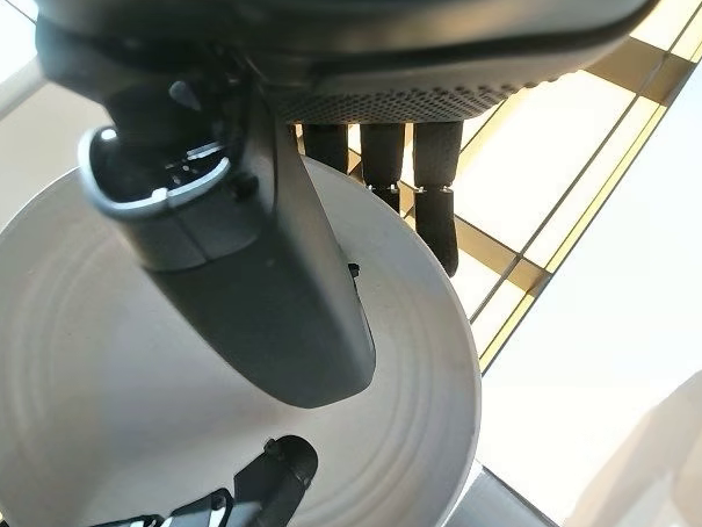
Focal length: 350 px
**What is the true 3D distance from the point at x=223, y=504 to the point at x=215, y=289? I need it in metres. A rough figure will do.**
Around 0.08 metres.

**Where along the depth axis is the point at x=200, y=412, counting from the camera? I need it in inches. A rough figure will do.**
I'd estimate 6 inches.

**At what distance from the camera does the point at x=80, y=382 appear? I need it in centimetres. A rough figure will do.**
I'd say 15 centimetres.

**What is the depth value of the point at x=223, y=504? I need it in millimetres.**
The camera is 101 millimetres from the point at x=223, y=504.

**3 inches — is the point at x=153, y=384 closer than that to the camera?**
Nope

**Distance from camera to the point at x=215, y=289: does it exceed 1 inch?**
Yep

